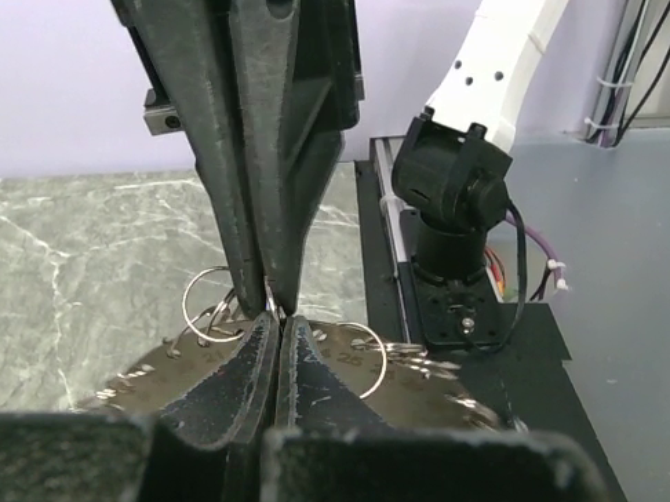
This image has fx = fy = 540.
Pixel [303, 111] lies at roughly 6 inches from the camera.
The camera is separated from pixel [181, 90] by 5 inches.
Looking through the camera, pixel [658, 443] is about 15 inches away.
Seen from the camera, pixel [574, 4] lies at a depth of 26 inches.
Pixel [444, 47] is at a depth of 27 inches.
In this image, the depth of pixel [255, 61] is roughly 5 inches.
